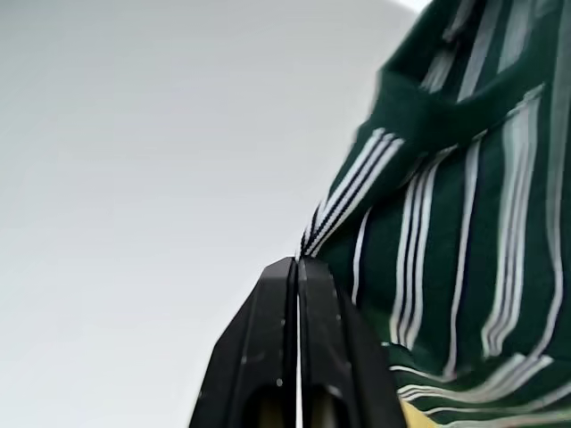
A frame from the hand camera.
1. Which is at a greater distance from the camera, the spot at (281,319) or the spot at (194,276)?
spot at (194,276)
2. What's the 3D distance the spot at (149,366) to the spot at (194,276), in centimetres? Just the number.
16
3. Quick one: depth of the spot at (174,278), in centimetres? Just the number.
50
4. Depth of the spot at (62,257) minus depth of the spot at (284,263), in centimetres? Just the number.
37
